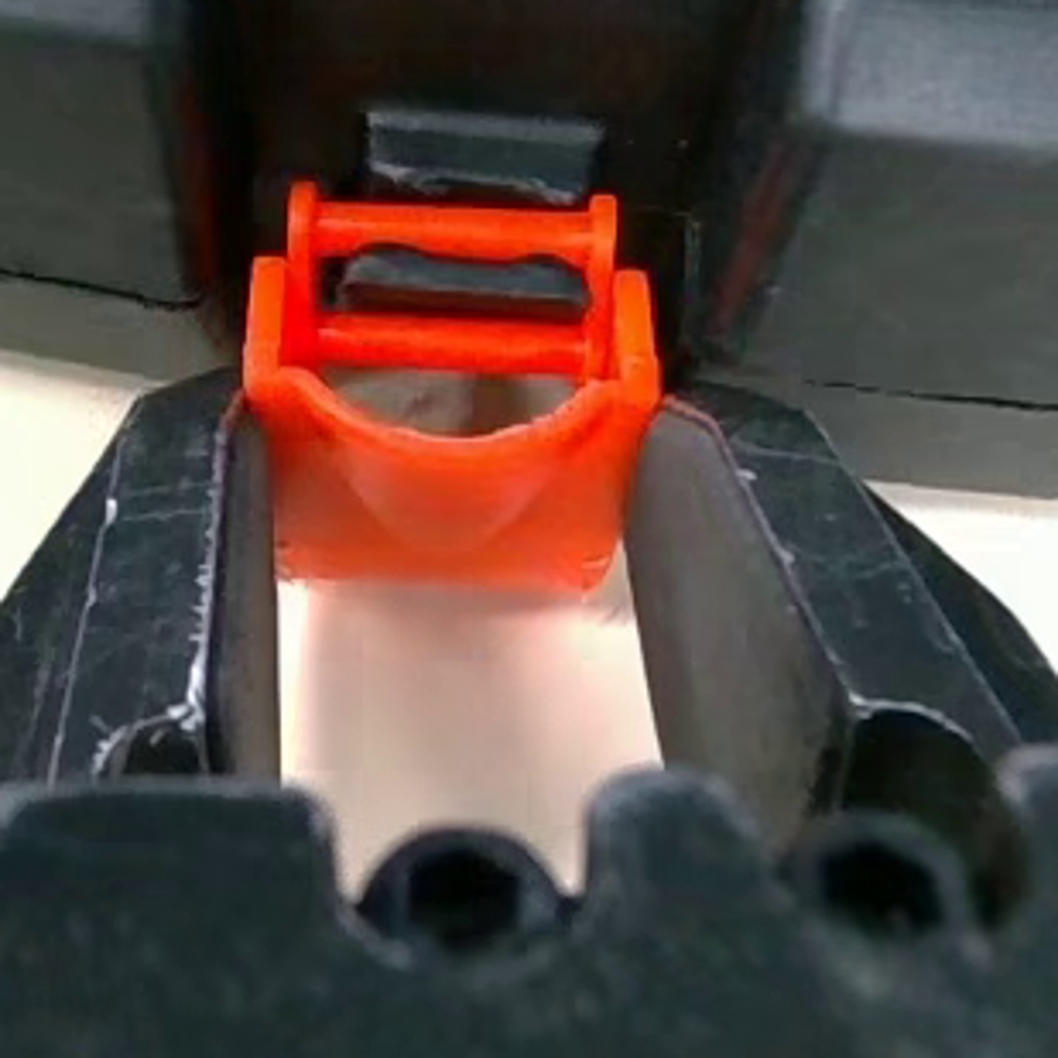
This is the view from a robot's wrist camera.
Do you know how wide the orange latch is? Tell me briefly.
30 mm or so.

